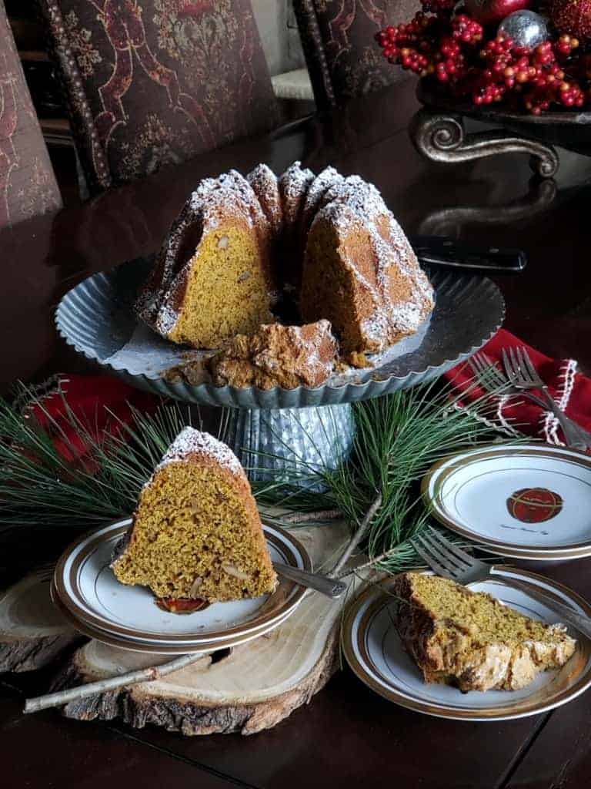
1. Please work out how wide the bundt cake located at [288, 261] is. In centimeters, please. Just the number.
22.0
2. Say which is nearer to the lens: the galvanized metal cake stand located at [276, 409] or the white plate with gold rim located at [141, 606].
white plate with gold rim
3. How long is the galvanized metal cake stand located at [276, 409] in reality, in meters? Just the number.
0.331
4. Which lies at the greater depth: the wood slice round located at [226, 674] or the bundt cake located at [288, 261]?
bundt cake
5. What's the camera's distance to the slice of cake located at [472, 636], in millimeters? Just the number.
995
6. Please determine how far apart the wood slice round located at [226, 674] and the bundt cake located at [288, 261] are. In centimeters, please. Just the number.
44.6
